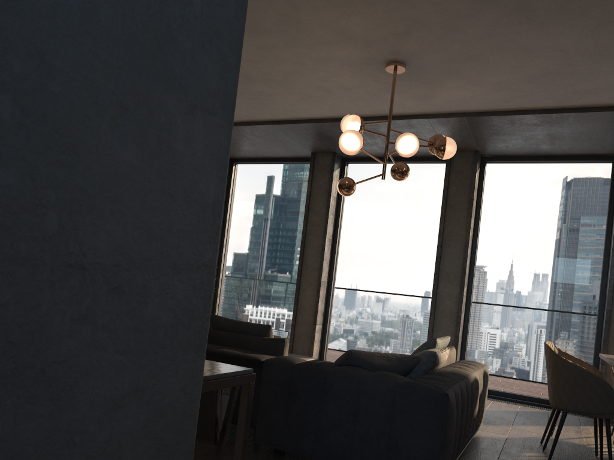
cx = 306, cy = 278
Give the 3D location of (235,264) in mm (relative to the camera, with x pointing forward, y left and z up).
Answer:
(8259, 1108, 219)

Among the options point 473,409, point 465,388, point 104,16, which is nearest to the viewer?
point 104,16

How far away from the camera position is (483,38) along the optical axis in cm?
396

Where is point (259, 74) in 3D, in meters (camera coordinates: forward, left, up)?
(5.11, 0.46, 1.97)

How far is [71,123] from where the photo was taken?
0.56m

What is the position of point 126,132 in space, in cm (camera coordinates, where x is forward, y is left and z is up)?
(63, 21, 17)

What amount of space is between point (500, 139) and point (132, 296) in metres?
6.11

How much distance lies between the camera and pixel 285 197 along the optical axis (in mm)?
7978

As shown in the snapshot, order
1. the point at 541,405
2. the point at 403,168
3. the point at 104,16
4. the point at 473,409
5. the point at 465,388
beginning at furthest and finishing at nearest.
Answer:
the point at 541,405 > the point at 403,168 > the point at 473,409 > the point at 465,388 > the point at 104,16

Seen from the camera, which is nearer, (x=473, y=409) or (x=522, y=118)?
(x=473, y=409)

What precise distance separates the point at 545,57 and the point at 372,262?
364 cm

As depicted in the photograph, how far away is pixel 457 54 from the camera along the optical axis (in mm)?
4271

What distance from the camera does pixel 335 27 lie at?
406 cm

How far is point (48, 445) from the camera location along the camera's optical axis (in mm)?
571

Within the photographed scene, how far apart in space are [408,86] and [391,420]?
3383 mm

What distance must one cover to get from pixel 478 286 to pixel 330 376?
422 cm

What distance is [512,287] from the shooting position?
653cm

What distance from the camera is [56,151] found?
0.55 metres

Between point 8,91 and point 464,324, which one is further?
point 464,324

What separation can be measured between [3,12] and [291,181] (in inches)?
298

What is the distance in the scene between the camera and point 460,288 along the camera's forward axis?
653cm

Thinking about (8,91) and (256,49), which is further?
(256,49)

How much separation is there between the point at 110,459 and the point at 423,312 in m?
6.57
